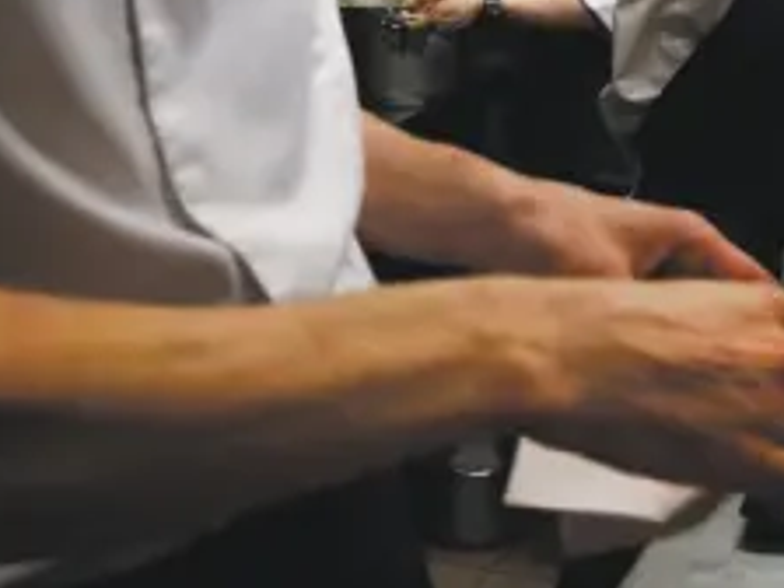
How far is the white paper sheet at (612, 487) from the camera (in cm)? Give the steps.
Opposite edges: (517, 444), (703, 495)
True span ≈ 8.7 cm
Span in the image = √((703 - 517)² + (495 - 444)²) = 193 px
Focal length ≈ 1640 px
Distance from the camera = focal length · true span / span in the image = 1640 · 8.7 / 193 = 73.9 cm
